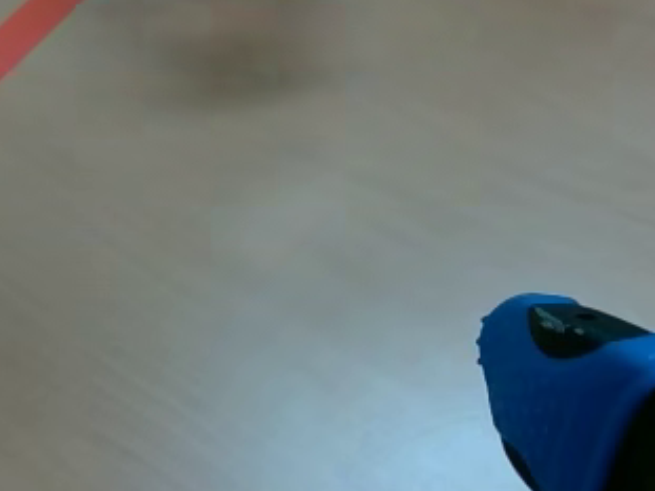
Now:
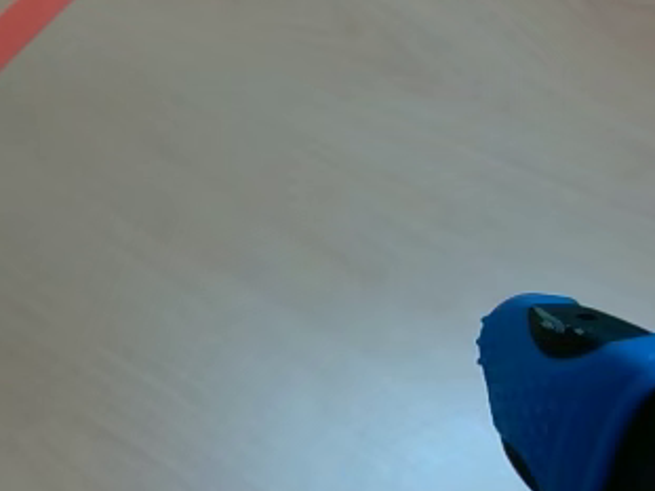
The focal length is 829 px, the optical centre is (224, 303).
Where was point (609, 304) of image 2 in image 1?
[608, 305]
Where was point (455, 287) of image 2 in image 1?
[454, 294]
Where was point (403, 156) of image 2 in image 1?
[402, 164]
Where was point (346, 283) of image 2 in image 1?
[345, 290]
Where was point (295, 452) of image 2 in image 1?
[294, 458]
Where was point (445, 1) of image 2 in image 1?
[444, 9]
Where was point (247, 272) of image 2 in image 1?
[246, 279]
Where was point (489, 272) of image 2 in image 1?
[488, 279]
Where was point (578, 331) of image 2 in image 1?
on the gripper
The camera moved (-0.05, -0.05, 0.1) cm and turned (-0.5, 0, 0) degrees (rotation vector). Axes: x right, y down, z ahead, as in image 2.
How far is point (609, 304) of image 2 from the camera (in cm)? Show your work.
In image 1: (608, 305)
Lens distortion: small
Corrected for the turn = (608, 305) rotated by (0.5, 0, 0) degrees = (608, 298)
Shift in y = 298 − 304 = -6 px, too small to triangulate
Estimated depth ≈ 34.8 cm
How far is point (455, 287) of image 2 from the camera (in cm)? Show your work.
In image 1: (454, 294)
Lens distortion: small
Corrected for the turn = (454, 294) rotated by (0.5, 0, 0) degrees = (454, 287)
Shift in x = 454 − 455 = -1 px, too small to triangulate
Estimated depth ≈ 34.3 cm
